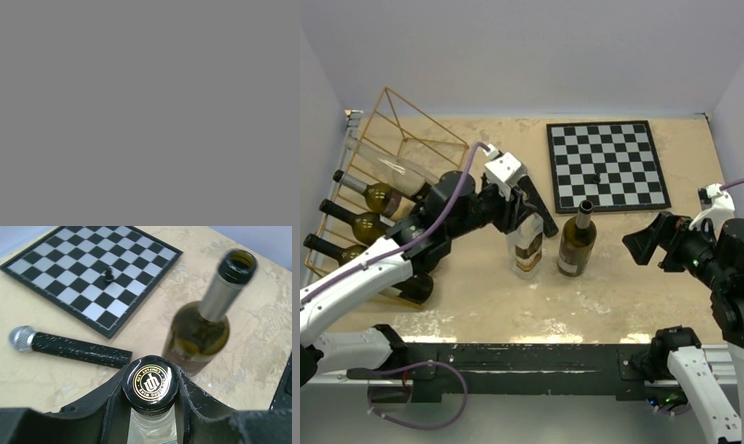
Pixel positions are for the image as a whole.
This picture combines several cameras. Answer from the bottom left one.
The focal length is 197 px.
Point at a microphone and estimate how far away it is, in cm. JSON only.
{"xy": [70, 348], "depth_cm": 36.0}
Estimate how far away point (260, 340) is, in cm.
46.1
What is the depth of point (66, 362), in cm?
38.5
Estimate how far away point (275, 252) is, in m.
0.585
